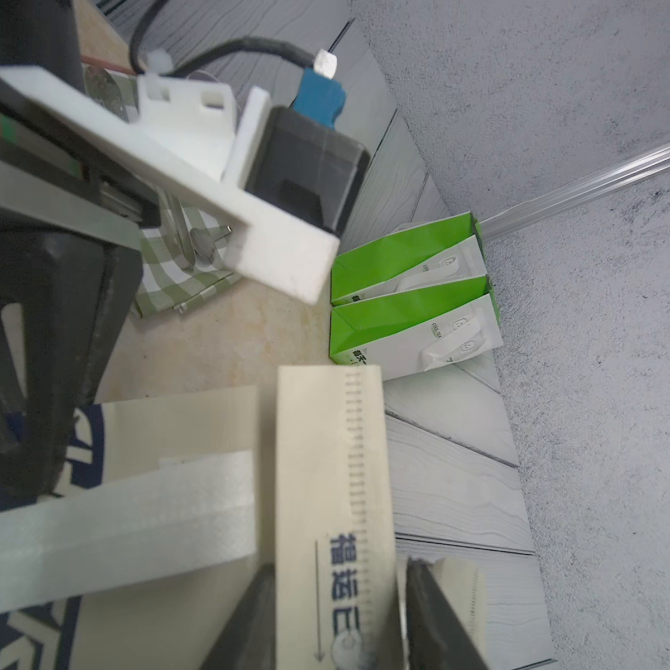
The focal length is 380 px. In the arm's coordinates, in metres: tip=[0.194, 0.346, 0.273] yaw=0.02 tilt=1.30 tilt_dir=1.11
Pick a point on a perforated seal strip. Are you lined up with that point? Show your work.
Perforated seal strip: pixel (356, 447)
Spot straight below the gripper: (348, 571)
Error right in the image ≈ -0.016 m, ignoring height (the point only appears right of the landing spot because of the viewpoint)
Error up in the image ≈ 0.023 m
Image right, in the arm's axes = (cos(yaw), sin(yaw)) = (cos(0.02), sin(0.02)) = (1.000, 0.020)
Image up, in the arm's axes = (-sin(yaw), cos(yaw)) = (-0.020, 1.000)
Move = error right · image right + error up · image up = -0.016 · (1.000, 0.020) + 0.023 · (-0.020, 1.000) = (-0.016, 0.023) m
Target = tip + move = (0.194, 0.346) + (-0.016, 0.023) = (0.178, 0.369) m
Length of the move = √((-0.016)² + 0.023²) = 0.028 m
Lined up (within 0.02 m)? 0.028 ≥ 0.02, so no
